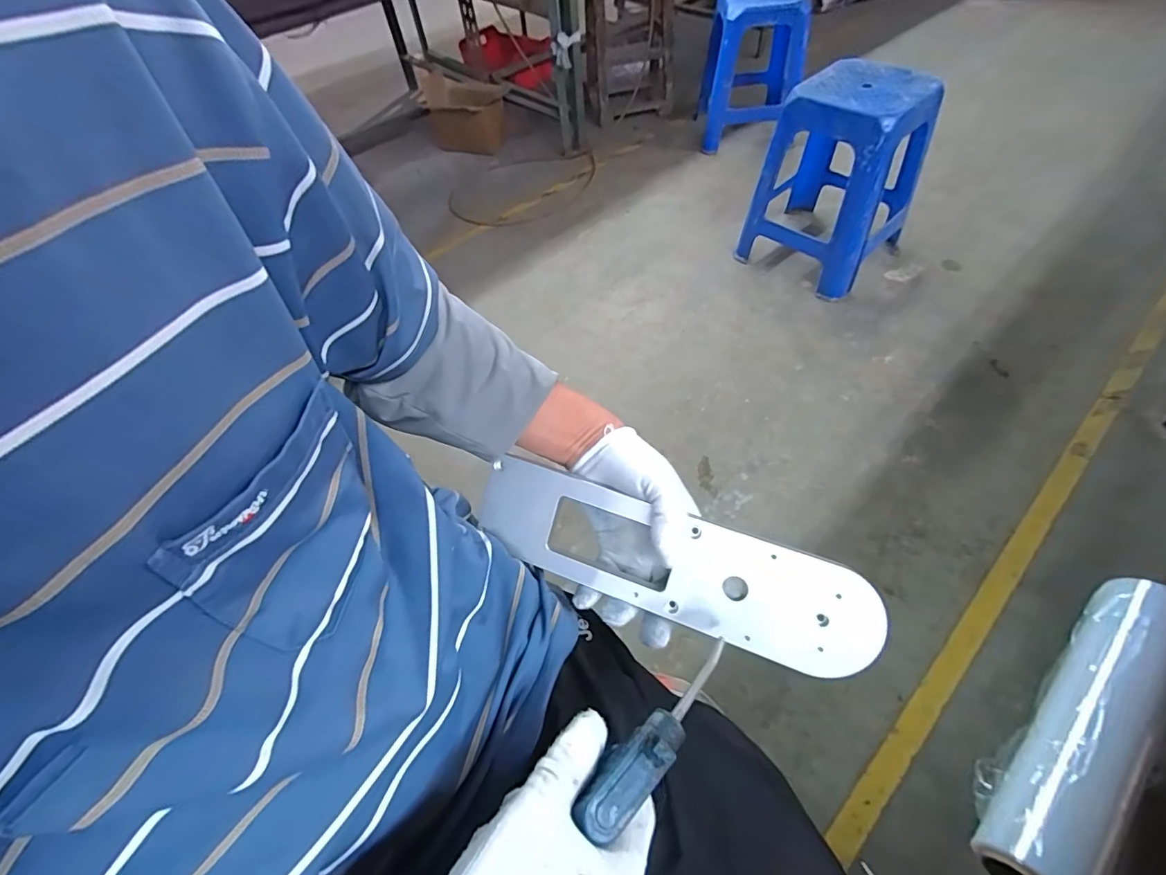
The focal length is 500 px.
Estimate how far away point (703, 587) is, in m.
0.38
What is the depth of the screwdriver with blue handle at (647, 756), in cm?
25.9
